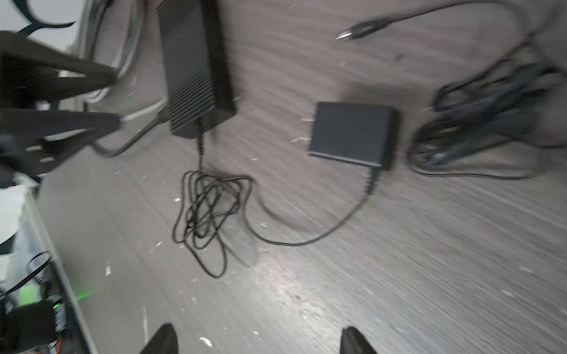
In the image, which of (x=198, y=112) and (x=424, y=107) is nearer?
(x=424, y=107)

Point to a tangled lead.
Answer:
[207,213]

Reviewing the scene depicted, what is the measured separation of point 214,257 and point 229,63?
0.175 m

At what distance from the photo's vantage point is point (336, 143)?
0.194 m

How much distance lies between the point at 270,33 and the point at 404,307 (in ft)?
0.719

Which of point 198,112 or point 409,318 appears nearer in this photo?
point 409,318

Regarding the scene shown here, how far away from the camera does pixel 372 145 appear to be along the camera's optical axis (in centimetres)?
18.2

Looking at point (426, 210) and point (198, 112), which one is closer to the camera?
point (426, 210)

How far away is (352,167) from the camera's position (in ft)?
0.703

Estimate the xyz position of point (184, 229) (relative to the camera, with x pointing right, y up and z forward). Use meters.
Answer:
(-0.106, -0.051, 0.313)

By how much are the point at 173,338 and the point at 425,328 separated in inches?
6.13

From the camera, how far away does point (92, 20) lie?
0.450m

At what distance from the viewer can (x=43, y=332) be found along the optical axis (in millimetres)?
426

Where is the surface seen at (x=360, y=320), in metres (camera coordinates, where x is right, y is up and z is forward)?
(0.049, -0.088, 0.207)

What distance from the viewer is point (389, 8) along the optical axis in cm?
20.5

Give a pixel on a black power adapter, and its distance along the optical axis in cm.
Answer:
(354, 134), 18.8 cm

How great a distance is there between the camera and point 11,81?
0.208 metres

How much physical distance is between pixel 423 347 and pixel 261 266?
123 millimetres

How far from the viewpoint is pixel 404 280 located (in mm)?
193
